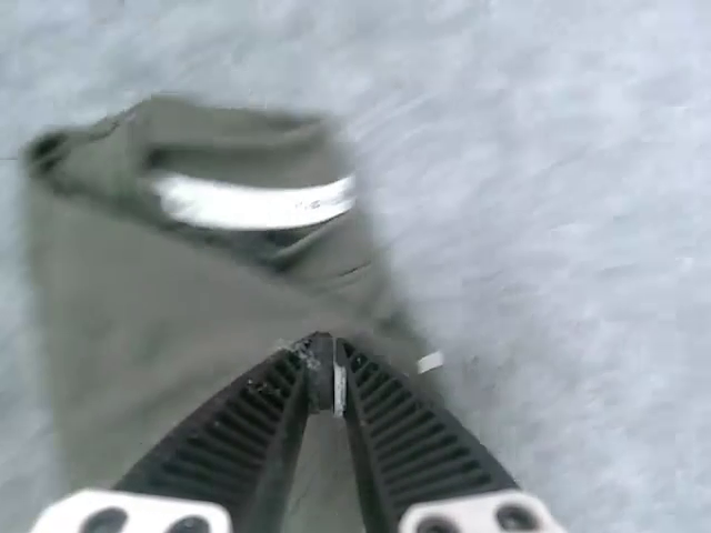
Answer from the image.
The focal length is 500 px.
Looking through the camera, the olive cloth at (144, 321) is about 14.7 cm away.
The white collar label at (251, 204) appears at a camera distance of 14.7 cm.
The estimated depth of the spot at (594, 438) from the camera is 20.2 cm.
The camera sees the spot at (661, 267) at a depth of 21.1 cm.
The white collar label at (251, 204) lies at a distance from the olive cloth at (144, 321) of about 4.6 cm.
The depth gap between the spot at (6, 84) and the farther spot at (497, 174) is 4.5 cm.
In camera coordinates, the spot at (458, 337) has a depth of 18.4 cm.
